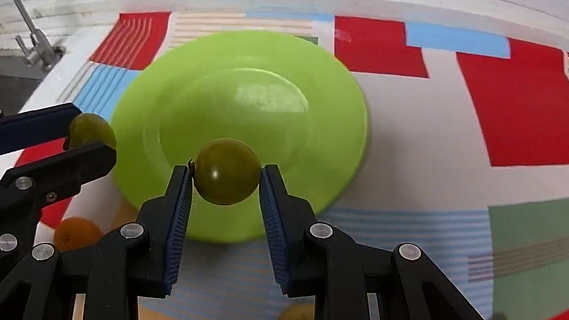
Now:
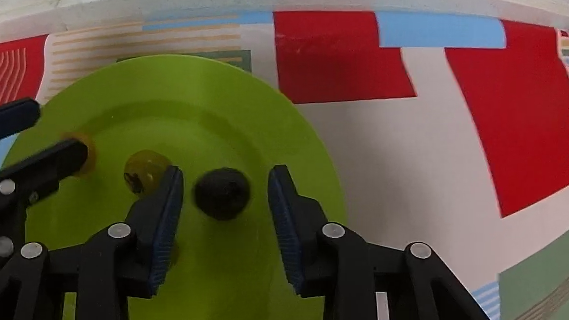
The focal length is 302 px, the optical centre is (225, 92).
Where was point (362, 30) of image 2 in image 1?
[394, 33]
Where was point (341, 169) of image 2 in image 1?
[369, 110]
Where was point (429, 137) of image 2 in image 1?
[434, 104]
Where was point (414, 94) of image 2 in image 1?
[428, 77]
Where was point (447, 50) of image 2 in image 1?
[458, 53]
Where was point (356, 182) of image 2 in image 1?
[378, 119]
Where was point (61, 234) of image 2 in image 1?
[171, 128]
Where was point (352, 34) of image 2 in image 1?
[387, 35]
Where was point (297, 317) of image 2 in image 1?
[330, 181]
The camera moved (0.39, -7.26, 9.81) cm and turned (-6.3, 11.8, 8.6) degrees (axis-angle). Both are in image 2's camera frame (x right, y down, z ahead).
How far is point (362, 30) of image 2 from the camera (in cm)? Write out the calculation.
Same point in image 1: (394, 33)
Lens distortion: too large to triangulate
Depth by eye ≈ 21.5 cm
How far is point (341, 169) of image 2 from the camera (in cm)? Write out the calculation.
Same point in image 1: (369, 110)
Lens distortion: too large to triangulate
Depth by eye ≈ 16.6 cm
